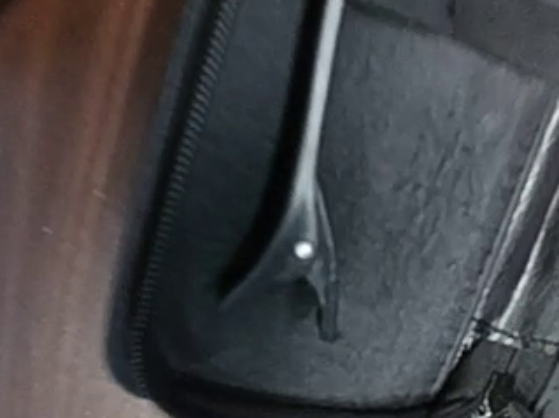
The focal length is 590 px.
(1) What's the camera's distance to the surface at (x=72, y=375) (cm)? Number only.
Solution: 18.4
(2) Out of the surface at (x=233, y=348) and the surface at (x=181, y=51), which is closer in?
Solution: surface at (x=181, y=51)
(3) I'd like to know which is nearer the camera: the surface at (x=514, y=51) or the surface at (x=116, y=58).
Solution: surface at (x=514, y=51)
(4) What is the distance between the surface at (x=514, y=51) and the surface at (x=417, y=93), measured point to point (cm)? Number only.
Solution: 2.6
